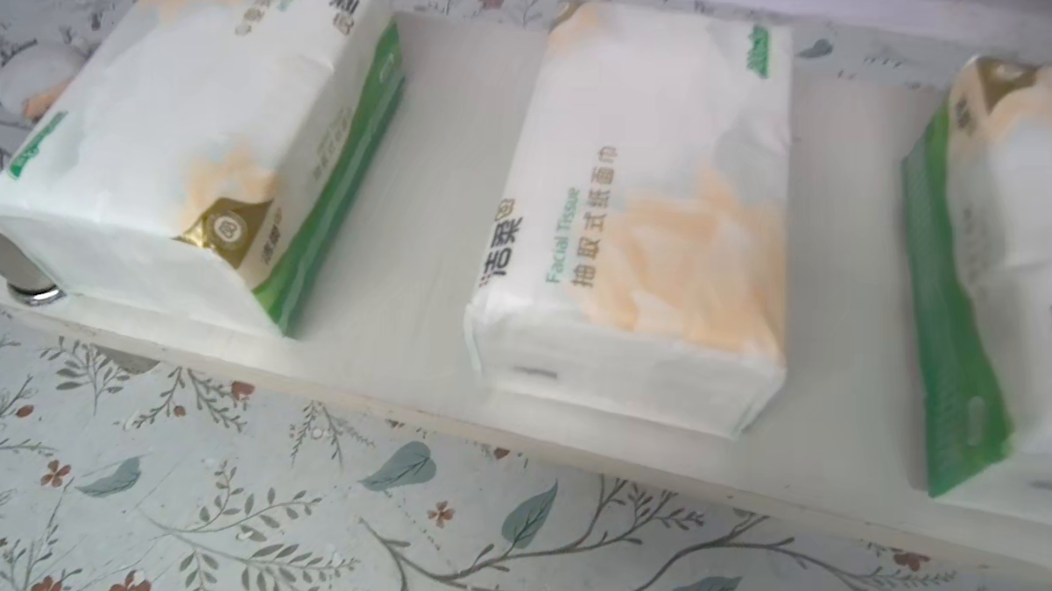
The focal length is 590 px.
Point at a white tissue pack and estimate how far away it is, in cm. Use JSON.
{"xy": [628, 301], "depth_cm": 15.9}
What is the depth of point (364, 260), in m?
0.239
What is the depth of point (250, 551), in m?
0.256
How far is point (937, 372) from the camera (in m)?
0.191
